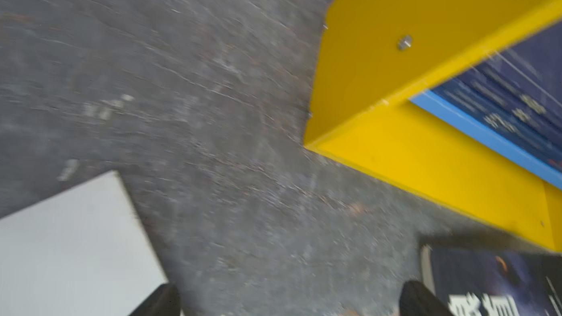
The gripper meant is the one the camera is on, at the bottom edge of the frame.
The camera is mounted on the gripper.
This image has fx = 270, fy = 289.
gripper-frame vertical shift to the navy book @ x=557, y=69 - 1.8 in up
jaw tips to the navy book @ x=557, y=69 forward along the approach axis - 5.1 in
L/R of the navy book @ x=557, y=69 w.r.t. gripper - Right
